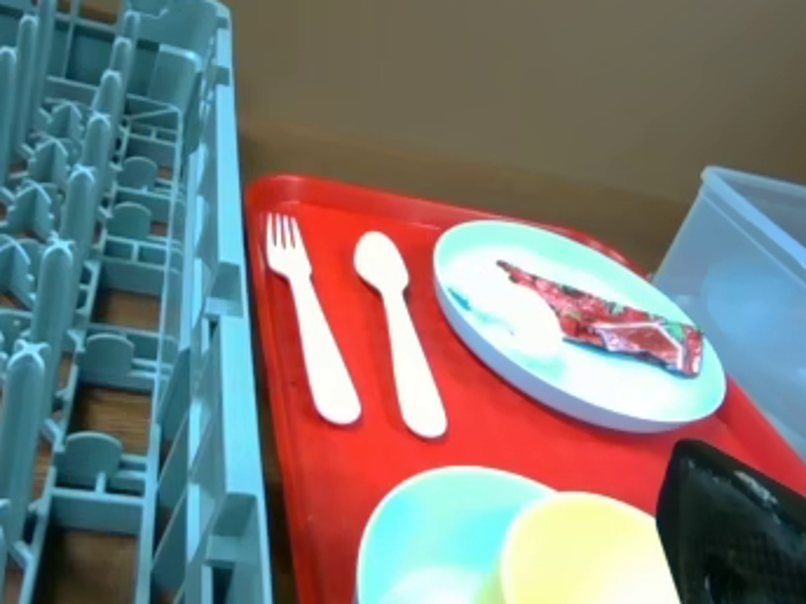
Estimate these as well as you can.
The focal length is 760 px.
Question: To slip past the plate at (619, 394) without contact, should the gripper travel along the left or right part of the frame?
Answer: left

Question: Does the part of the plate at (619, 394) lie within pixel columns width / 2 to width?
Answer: yes

